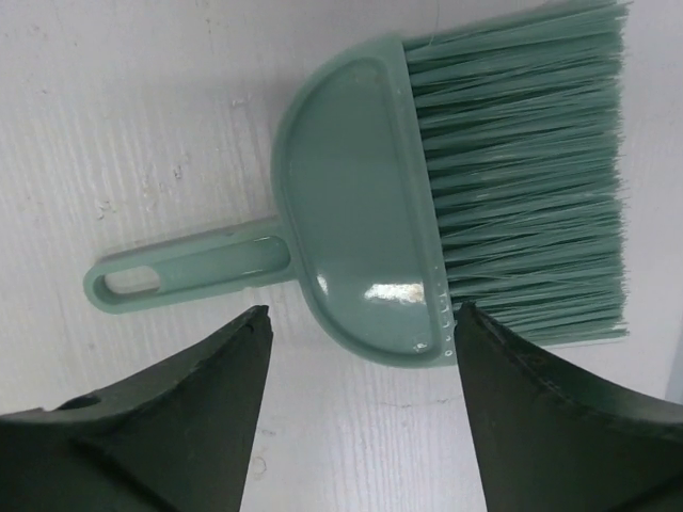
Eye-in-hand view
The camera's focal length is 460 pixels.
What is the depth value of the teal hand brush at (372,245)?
6.7 in.
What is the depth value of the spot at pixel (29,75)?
6.1 in.
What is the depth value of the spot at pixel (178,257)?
6.9 in.
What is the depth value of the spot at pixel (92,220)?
6.8 in.
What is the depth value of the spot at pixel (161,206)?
6.6 in.
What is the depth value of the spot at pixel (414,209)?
6.4 in.
